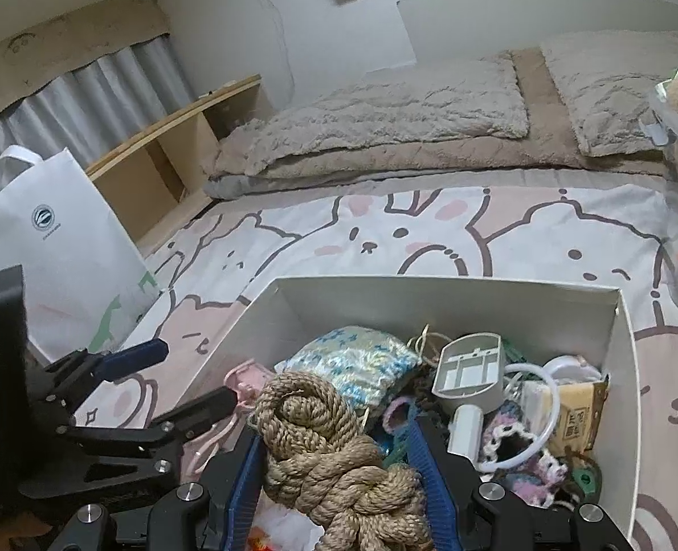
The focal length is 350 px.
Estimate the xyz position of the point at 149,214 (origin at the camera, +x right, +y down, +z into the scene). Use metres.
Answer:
(-0.641, -0.231, 1.071)

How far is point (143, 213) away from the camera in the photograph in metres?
1.052

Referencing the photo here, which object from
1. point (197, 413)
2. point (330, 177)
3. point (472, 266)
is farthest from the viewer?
point (330, 177)

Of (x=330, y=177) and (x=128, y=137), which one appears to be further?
(x=128, y=137)

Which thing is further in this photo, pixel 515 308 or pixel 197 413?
pixel 515 308

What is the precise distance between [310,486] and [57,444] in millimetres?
134

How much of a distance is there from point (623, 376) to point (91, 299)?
693 millimetres

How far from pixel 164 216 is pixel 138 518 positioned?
1.203 metres

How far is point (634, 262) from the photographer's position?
12.72 inches

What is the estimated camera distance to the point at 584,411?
0.186m

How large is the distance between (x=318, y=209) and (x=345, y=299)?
1.325 feet

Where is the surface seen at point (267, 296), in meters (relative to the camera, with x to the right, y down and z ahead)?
(-0.070, 0.019, 0.338)

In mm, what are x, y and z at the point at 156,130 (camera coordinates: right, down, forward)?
(-489, -419, 816)

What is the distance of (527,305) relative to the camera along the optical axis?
22.9 centimetres

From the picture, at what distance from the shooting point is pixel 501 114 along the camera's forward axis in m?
0.596

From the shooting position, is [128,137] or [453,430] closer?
[453,430]

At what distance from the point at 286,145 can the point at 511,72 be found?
0.592 m

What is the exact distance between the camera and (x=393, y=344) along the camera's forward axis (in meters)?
0.269

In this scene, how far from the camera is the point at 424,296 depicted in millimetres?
272

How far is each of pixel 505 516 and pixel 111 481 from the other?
0.139 meters

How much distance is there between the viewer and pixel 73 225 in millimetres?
475

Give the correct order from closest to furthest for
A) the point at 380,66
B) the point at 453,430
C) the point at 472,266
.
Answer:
the point at 453,430, the point at 472,266, the point at 380,66

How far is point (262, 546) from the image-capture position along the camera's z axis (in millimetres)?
192
